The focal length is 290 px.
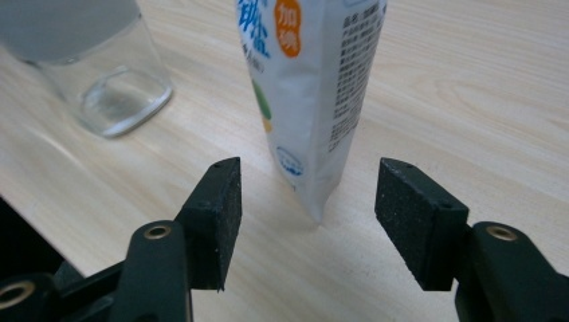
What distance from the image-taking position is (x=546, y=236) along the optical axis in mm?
163

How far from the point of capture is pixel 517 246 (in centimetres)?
6.2

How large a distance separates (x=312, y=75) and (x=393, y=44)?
0.212 m

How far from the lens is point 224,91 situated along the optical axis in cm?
24.0

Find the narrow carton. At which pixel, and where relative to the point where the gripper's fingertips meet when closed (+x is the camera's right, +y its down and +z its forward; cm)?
(316, 94), offset (0.2, -3.0, -1.0)

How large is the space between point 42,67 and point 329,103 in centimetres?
16.4

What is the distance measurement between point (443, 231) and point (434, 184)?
15mm

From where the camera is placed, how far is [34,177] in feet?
0.645

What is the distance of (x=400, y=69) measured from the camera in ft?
0.821

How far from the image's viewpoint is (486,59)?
0.832ft

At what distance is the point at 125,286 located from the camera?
0.052 metres

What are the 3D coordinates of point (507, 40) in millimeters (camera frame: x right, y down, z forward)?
(208, -111, 269)

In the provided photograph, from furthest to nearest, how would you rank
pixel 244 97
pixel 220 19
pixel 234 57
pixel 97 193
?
pixel 220 19 → pixel 234 57 → pixel 244 97 → pixel 97 193

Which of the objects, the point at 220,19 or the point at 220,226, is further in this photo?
the point at 220,19

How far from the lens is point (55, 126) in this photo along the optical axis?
223mm

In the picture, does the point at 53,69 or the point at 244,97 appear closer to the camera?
the point at 53,69

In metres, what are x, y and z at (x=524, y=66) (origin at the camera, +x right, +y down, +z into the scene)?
(0.205, -0.081, 0.247)

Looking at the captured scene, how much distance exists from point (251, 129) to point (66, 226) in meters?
0.131
